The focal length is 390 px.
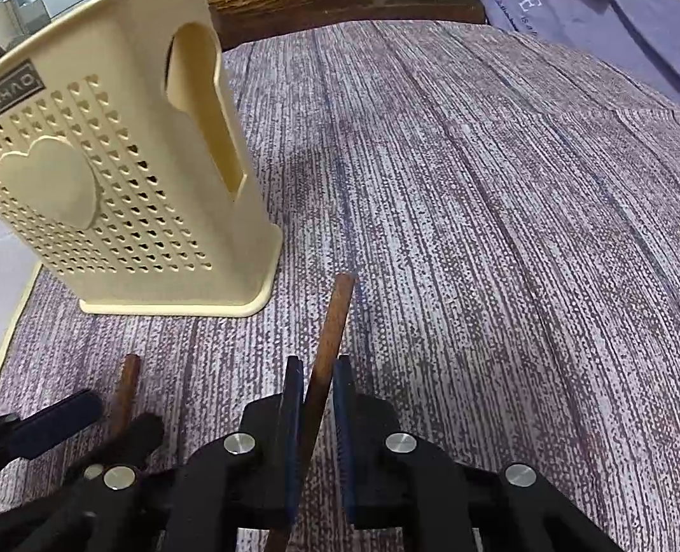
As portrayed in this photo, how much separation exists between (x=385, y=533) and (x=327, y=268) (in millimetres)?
130

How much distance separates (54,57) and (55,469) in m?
0.190

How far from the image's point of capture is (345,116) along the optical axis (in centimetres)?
29.7

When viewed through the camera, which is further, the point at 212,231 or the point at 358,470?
the point at 212,231

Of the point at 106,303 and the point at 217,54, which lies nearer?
the point at 217,54

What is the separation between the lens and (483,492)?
0.067m

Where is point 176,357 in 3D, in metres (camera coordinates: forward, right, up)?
(0.181, -0.081, -0.041)

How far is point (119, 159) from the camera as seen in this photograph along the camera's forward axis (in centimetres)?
11.5

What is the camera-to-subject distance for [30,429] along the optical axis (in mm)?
119

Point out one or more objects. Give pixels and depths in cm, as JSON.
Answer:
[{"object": "holder", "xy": [112, 187], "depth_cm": 12.7}]

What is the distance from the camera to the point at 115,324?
0.201 m

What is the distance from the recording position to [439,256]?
0.193 meters

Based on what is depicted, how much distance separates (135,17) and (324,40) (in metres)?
0.425

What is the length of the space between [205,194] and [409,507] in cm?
12.3

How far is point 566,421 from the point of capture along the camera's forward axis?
0.131 meters

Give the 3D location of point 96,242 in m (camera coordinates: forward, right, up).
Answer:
(0.155, -0.112, 0.015)

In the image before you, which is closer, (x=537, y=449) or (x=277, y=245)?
(x=537, y=449)

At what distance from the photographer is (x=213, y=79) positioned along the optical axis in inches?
5.41
